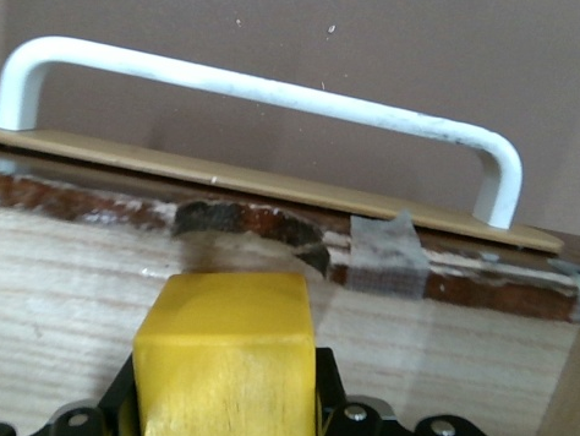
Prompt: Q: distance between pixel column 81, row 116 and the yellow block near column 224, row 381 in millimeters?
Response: 209

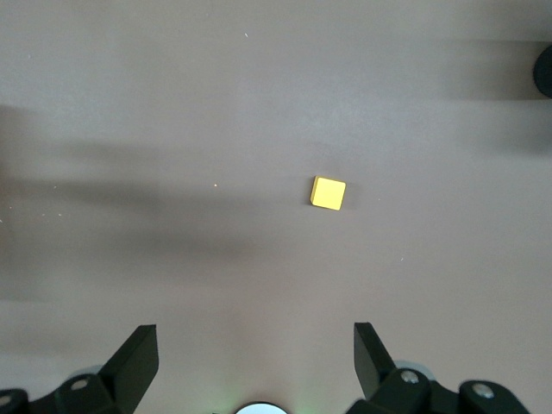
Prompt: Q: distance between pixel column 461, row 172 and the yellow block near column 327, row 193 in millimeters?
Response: 261

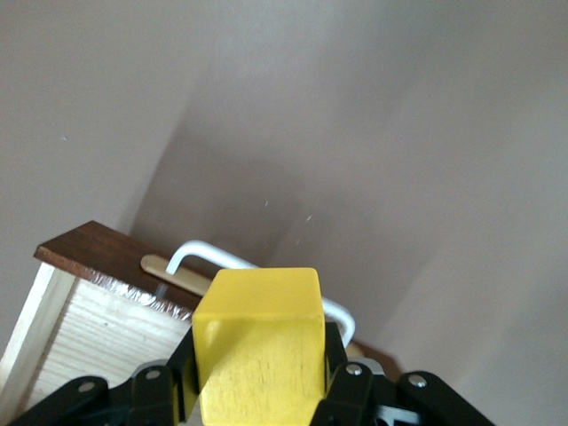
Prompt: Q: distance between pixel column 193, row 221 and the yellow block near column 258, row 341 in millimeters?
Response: 306

